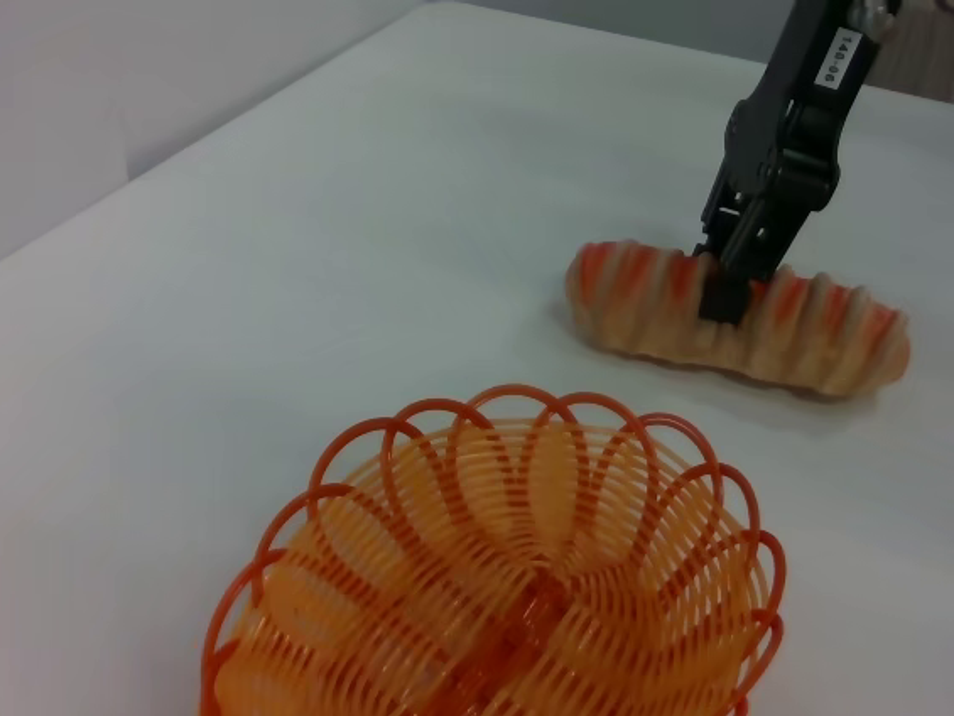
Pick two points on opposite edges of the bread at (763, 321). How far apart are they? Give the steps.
Actual size ≈ 13.4 cm
Edge pixels: (566, 280), (908, 352)
Size in the image = √((908 − 566)² + (352 − 280)²) = 349 px
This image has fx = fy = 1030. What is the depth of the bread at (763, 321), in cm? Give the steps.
Distance from the camera = focal length × actual size ÷ size in the image = 1030 × 13.4 ÷ 349 = 39.5 cm
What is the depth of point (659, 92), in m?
0.680
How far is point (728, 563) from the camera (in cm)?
29.9
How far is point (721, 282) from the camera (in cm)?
40.1
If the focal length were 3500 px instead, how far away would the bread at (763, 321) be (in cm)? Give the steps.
Distance from the camera = focal length × actual size ÷ size in the image = 3500 × 13.4 ÷ 349 = 134.4 cm
